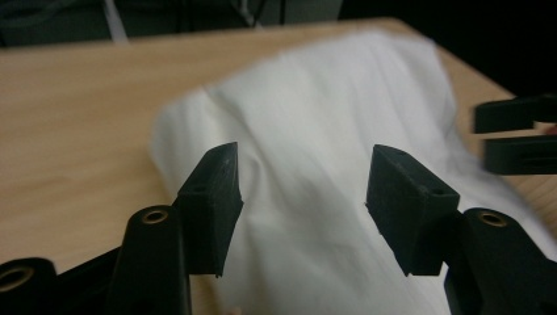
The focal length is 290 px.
Question: Estimate how far from the lens the point at 134,252 is. [cm] Round it.
Answer: 6 cm.

Question: Estimate how far from the lens the point at 501,130 is. [cm] Round it.
Answer: 21 cm.

Question: Estimate how far from the lens the point at 195,211 is. [cm] Round it.
Answer: 7 cm.

Question: Estimate how far from the lens the point at 216,236 is. [cm] Round it.
Answer: 8 cm.

Question: Estimate how far from the lens the point at 421,193 is. [cm] Round it.
Answer: 7 cm.

Question: Estimate how far from the lens the point at 176,49 is. [cm] Round it.
Answer: 36 cm.

Question: Camera distance of the point at 113,155, in cm? Round it.
Answer: 24 cm.

